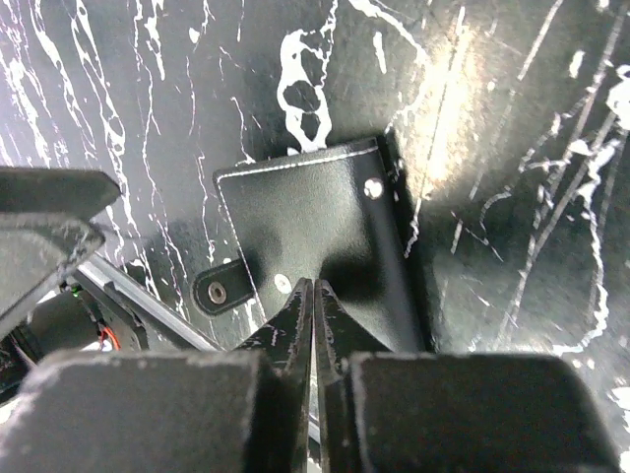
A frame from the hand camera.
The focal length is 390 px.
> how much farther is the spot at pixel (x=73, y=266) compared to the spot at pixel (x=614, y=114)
0.038 metres
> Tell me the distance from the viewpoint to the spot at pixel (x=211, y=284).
0.169 metres
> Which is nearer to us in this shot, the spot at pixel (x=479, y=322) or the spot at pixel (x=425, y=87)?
The spot at pixel (x=425, y=87)
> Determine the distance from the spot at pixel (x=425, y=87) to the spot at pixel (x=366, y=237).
0.050 metres
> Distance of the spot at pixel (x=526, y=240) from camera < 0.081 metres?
No
